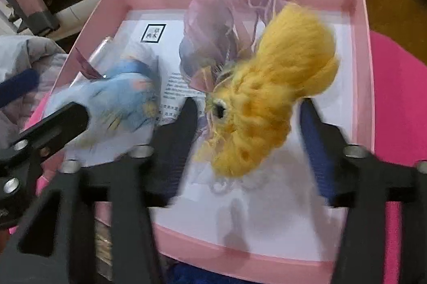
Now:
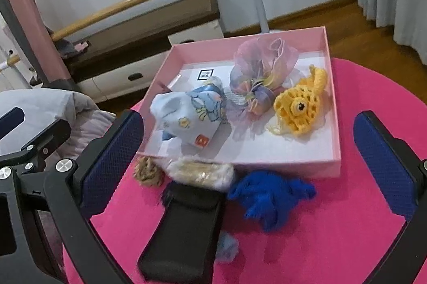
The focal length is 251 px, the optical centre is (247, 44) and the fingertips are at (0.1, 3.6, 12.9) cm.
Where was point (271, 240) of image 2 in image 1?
out of view
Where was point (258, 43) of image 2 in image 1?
out of view
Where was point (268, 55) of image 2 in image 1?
[245, 16]
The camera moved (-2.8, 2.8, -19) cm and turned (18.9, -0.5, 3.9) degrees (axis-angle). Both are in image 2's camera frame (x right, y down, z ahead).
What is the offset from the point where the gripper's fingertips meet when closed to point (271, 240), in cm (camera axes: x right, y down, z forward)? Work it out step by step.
Same point in image 1: out of view, so can't triangulate
Depth ≈ 20.9 cm
Right of the camera ≈ 2.6 cm
Down from the camera ≈ 21.2 cm
Offset = (right, down, depth) − fingertips = (2.6, 21.2, 20.9) − (0.1, 3.6, 12.9) = (2.5, 17.6, 8.0) cm
Between the fingers? no
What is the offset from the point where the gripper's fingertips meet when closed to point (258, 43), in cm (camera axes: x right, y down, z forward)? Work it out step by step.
Same point in image 1: out of view, so can't triangulate
Depth ≈ 39.2 cm
Right of the camera = (x − centre x) × depth / focal length = (258 − 247) × 39.2 / 251 = 1.7 cm
Down from the camera = (y − centre y) × depth / focal length = (43 − 44) × 39.2 / 251 = -0.2 cm
Offset = (right, down, depth) − fingertips = (1.7, -0.2, 39.2) − (0.1, 3.6, 12.9) = (1.6, -3.8, 26.3) cm
Between the fingers? no
